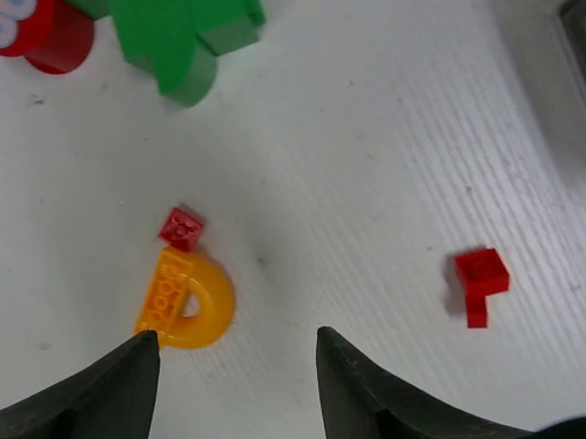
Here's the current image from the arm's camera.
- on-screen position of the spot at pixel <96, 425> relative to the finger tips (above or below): below
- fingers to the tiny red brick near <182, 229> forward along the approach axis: 2.8 in
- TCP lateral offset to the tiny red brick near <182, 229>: 1.0 in left
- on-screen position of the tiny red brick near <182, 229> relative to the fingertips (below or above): above
